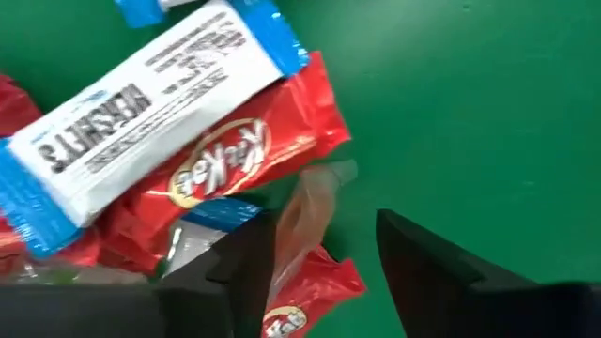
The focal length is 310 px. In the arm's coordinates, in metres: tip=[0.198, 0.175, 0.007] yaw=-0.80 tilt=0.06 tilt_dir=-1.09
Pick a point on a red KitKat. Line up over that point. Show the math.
Red KitKat: at (225, 164)
Where the gripper would land: (326, 209)
Offset right in the image ≈ -0.034 m
Offset up in the image ≈ 0.026 m
Image right, in the arm's axes = (cos(yaw), sin(yaw)) = (cos(-0.80), sin(-0.80)) = (0.697, -0.717)
Image up, in the arm's axes = (-sin(yaw), cos(yaw)) = (0.717, 0.697)
Move = offset right × image right + offset up × image up = -0.034 × (0.697, -0.717) + 0.026 × (0.717, 0.697) = (-0.005, 0.042) m
Goal = tip + move = (0.198, 0.175) + (-0.005, 0.042) = (0.193, 0.217) m
Length of the move = √((-0.005)² + 0.042²) = 0.042 m
Lined up before moving (within 0.02 m)? 0.042 ≥ 0.02, so no
